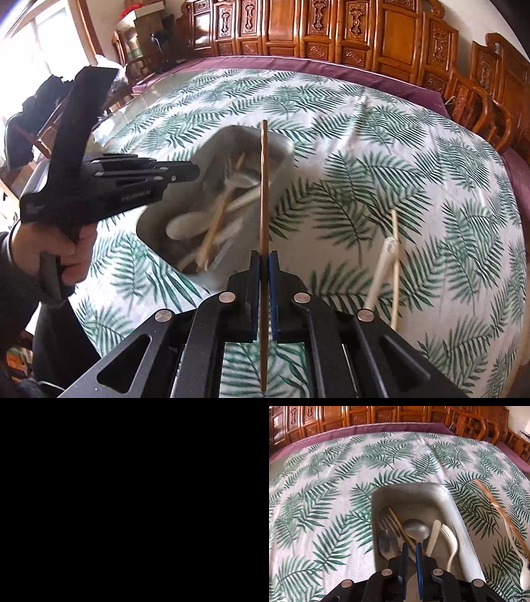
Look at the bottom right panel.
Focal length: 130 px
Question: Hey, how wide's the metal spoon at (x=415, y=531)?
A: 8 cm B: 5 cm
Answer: B: 5 cm

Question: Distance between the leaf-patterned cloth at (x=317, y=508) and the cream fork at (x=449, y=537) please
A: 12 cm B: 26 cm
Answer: B: 26 cm

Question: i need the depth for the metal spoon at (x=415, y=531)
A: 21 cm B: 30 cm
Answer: A: 21 cm

